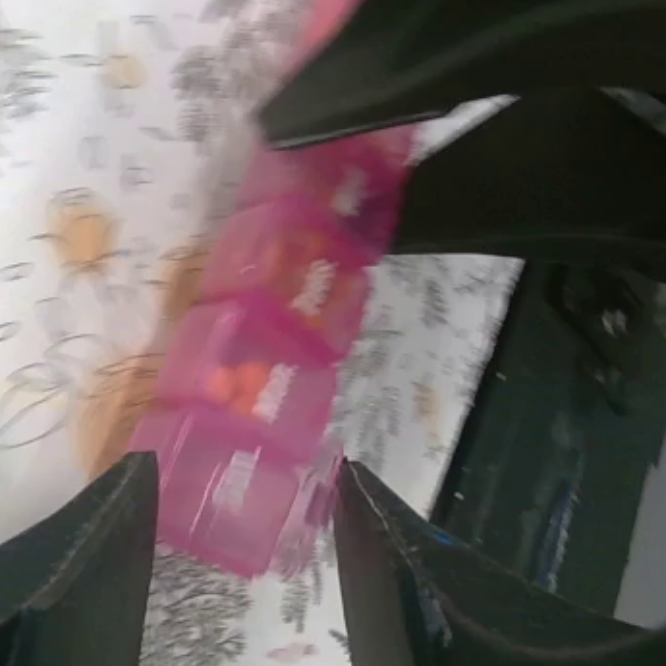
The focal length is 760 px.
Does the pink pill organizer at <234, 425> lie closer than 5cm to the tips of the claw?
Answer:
yes
